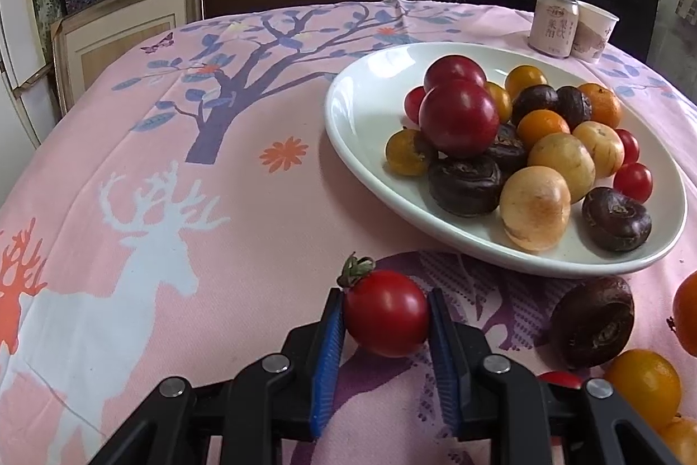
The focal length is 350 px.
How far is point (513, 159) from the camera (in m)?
0.185
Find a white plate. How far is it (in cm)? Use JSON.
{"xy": [363, 107], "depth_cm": 22.8}
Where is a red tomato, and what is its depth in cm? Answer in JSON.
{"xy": [459, 114], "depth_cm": 15.6}
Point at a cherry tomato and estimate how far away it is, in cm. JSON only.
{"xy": [633, 181], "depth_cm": 17.7}
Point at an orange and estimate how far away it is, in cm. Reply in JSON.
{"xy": [645, 380], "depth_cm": 9.3}
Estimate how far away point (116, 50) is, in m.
0.797
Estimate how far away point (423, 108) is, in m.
0.164
